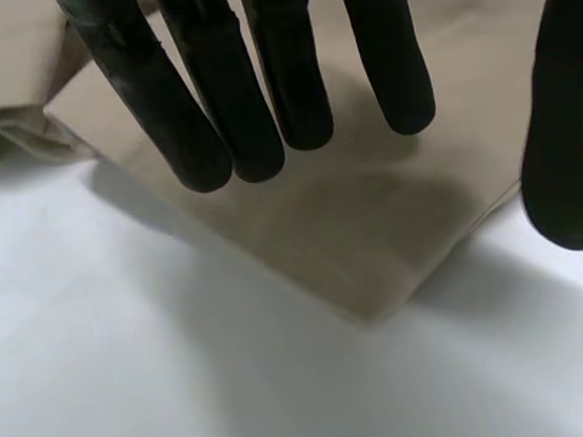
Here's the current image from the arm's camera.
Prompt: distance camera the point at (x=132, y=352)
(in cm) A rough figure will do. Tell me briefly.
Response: The distance from the camera to the point at (x=132, y=352) is 18 centimetres.

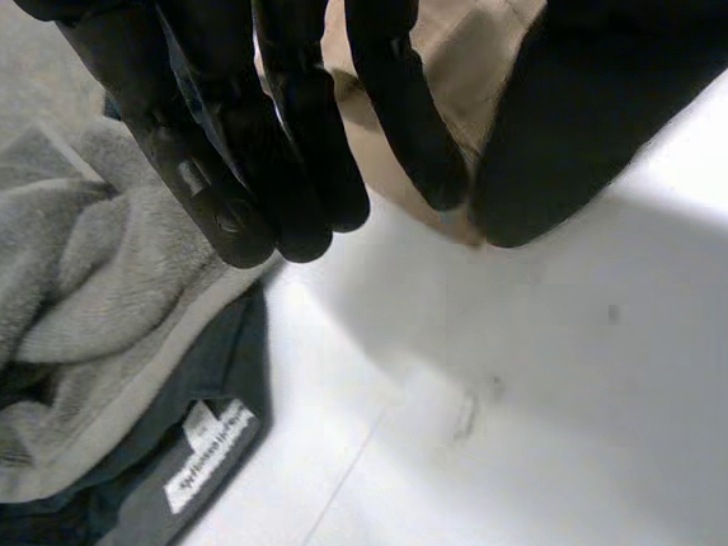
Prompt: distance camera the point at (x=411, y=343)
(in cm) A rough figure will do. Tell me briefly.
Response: The distance from the camera to the point at (x=411, y=343) is 18 centimetres.

